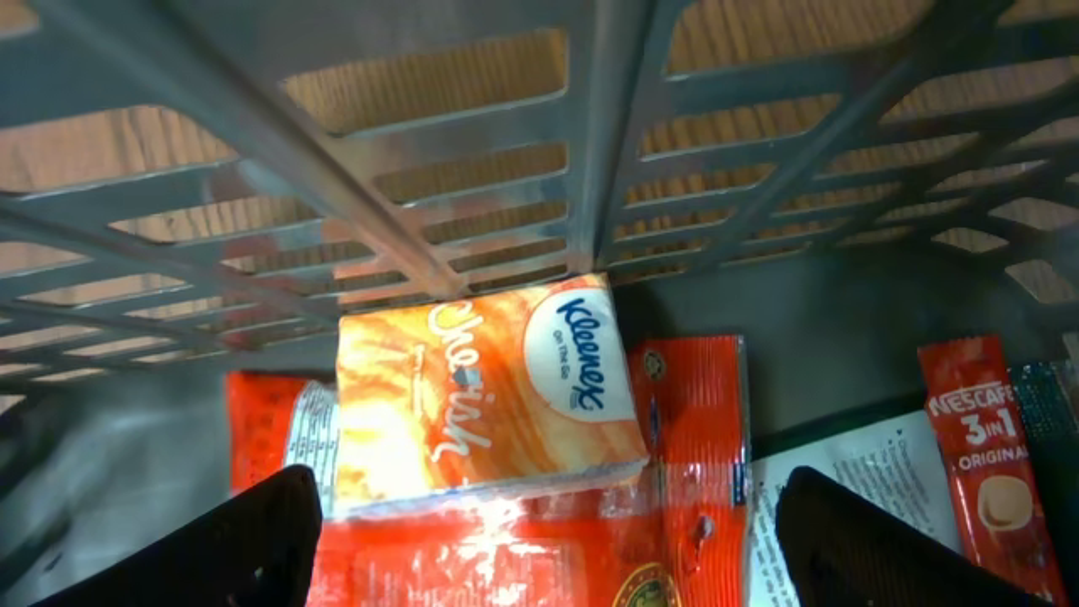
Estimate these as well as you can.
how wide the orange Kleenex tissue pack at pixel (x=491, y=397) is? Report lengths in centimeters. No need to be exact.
4

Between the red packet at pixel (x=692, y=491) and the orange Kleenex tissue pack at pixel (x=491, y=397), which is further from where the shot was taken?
red packet

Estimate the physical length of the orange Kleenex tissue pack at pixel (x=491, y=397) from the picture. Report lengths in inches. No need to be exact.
3

